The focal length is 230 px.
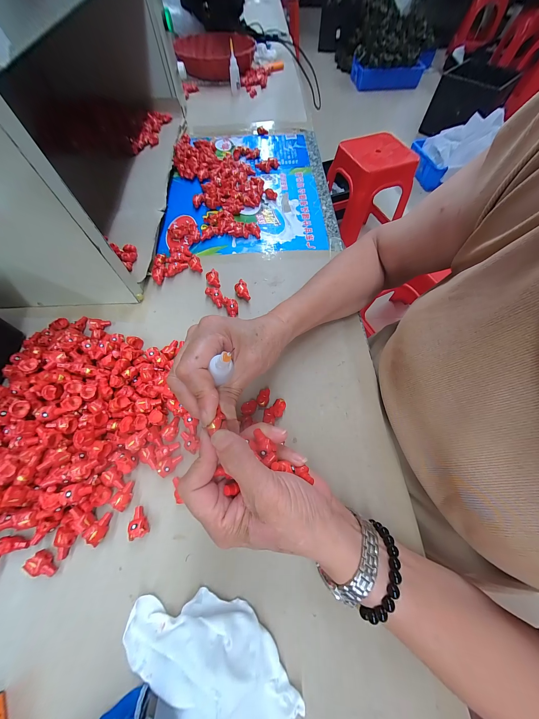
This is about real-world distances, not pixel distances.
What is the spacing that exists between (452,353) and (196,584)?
11.78 inches

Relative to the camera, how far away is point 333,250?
0.402 meters

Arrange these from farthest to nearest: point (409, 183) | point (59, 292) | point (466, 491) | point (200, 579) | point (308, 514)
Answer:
point (409, 183)
point (59, 292)
point (200, 579)
point (466, 491)
point (308, 514)

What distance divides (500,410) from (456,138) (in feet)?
8.016

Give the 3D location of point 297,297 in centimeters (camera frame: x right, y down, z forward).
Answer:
(3.2, -7.1, 26.6)

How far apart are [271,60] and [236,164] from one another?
64.2 centimetres

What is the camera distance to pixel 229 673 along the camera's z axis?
166 millimetres

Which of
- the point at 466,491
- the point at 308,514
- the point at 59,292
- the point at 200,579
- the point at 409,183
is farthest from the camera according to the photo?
the point at 409,183

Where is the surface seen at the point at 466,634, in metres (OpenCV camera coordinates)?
(0.134, 0.187, 0.158)

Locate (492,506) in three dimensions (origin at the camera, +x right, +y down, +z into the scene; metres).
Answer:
(0.163, 0.108, 0.170)

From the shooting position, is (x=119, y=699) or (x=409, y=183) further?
(x=409, y=183)

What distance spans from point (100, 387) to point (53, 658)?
22.7 centimetres

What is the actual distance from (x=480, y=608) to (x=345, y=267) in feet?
1.112

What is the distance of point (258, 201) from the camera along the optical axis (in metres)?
0.437

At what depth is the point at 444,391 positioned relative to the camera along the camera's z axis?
20.3 centimetres

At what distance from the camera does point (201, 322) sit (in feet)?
0.597

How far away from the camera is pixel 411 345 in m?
0.230

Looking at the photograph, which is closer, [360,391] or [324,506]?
[324,506]

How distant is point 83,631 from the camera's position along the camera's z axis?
0.196m

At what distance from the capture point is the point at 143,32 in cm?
45.4

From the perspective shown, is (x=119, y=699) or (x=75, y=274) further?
(x=75, y=274)

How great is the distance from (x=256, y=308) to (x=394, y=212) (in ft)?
4.409

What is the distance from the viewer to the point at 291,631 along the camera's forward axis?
0.193m
